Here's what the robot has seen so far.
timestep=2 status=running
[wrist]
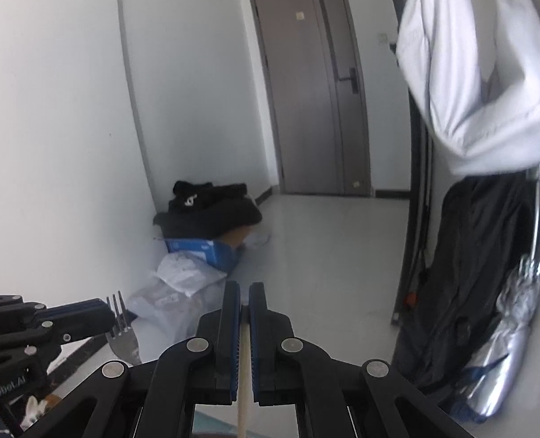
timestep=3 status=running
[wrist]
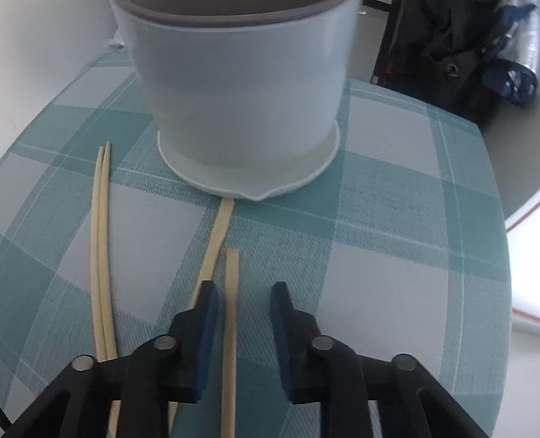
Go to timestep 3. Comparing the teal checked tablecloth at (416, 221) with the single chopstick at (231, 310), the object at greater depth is the teal checked tablecloth.
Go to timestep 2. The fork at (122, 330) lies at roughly 16.2 centimetres from the camera.
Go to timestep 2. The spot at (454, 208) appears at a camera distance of 35.0 centimetres.
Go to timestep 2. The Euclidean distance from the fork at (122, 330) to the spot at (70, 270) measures 99.9 centimetres.
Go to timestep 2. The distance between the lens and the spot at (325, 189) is 250.2 centimetres.
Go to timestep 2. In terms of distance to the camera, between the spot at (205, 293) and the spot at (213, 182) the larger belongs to the spot at (213, 182).
